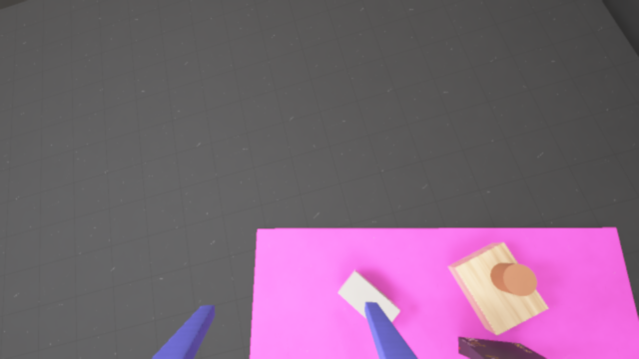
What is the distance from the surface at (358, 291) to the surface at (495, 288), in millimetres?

153

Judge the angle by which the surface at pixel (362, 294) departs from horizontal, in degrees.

0

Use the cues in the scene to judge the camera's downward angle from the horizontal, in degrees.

74

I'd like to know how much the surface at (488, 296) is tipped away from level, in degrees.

0

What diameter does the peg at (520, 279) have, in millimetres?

32

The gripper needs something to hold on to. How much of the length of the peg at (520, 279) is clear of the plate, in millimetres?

30

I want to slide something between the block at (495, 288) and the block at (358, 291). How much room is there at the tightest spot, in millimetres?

81

